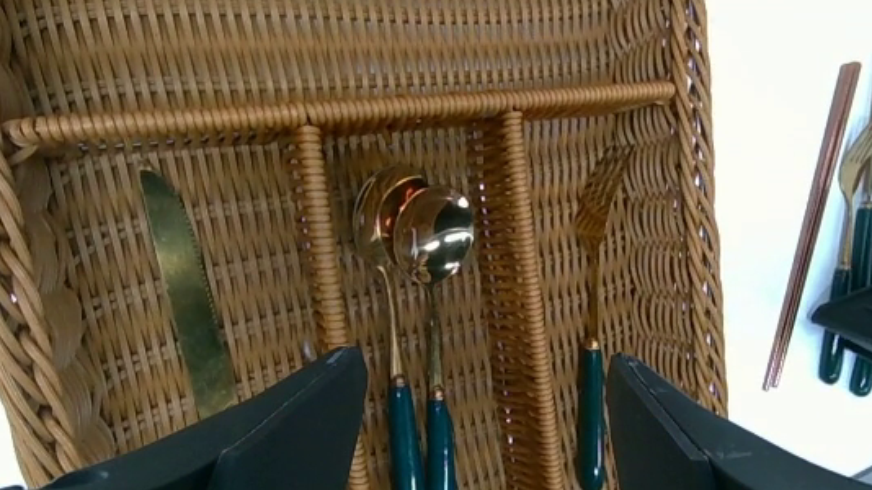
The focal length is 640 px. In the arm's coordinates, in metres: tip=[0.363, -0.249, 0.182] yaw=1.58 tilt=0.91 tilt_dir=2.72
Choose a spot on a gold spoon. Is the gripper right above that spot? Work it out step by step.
Gold spoon: pixel (435, 222)
Going straight down, the gripper lands at: (326, 302)
Gap right in the picture ≈ 0.039 m
Gap up in the picture ≈ 0.036 m
Picture right, in the arm's axes = (cos(yaw), sin(yaw)) = (cos(1.58), sin(1.58)) = (-0.009, 1.000)
Picture up, in the arm's axes = (-sin(yaw), cos(yaw)) = (-1.000, -0.009)
Move = gap right × picture right + gap up × picture up = 0.039 × (-0.009, 1.000) + 0.036 × (-1.000, -0.009) = (-0.036, 0.039) m
Goal = tip + move = (0.363, -0.249) + (-0.036, 0.039) = (0.327, -0.210) m
Length of the move = √((-0.036)² + 0.039²) = 0.053 m
Lined up (within 0.02 m)? 0.053 ≥ 0.02, so no
